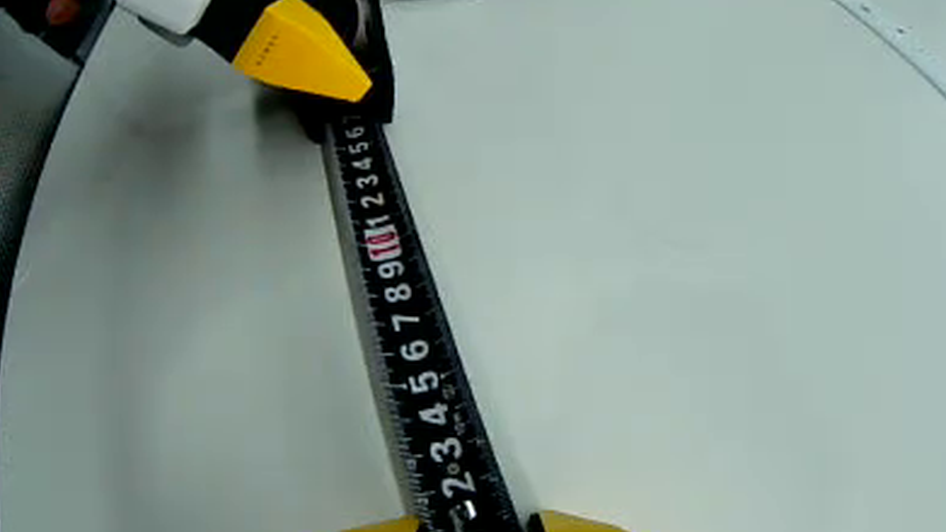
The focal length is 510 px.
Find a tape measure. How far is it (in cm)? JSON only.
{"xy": [453, 477], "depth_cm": 11.6}
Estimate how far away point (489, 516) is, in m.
0.111
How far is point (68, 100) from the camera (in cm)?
25.9
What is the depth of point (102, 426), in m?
0.138
